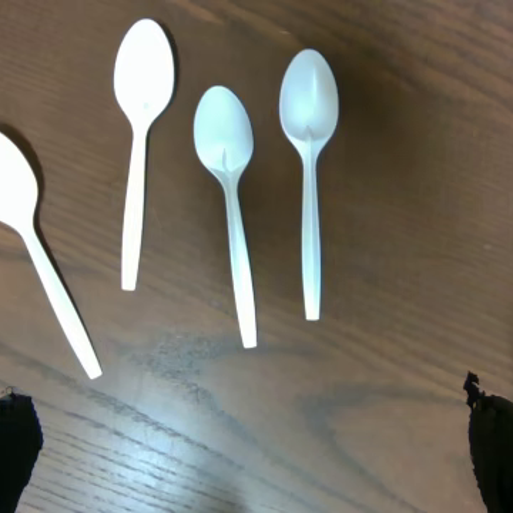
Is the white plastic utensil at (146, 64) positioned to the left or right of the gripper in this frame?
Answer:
Left!
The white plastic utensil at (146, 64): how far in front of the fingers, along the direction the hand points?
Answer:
Something like 24.4 cm.
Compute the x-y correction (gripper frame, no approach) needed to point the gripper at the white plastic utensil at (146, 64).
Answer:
Go 6.5 cm left and 5.3 cm up.
